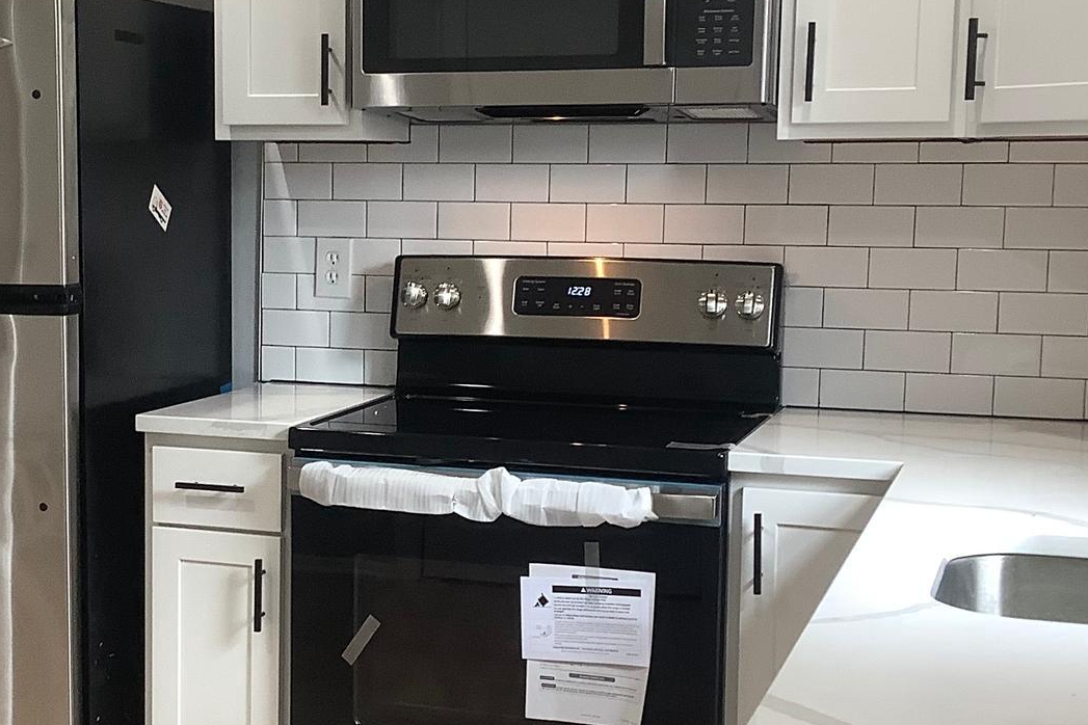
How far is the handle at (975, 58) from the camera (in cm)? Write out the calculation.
Edge pixels: (976, 17), (970, 100)
Real size ≈ 13.7 cm
Size in pixels = sqrt((976 - 970)^2 + (100 - 17)^2) = 83 px
Focal length ≈ 1900 px
Distance from the camera = focal length * real size / size in pixels = 1900 * 13.7 / 83 = 313.6 cm
